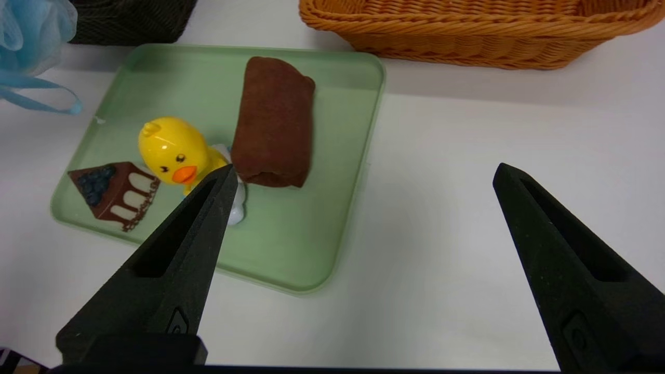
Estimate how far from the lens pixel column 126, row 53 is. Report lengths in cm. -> roughly 50.7 cm
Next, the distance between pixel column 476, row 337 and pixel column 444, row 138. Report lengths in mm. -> roughly 182 mm
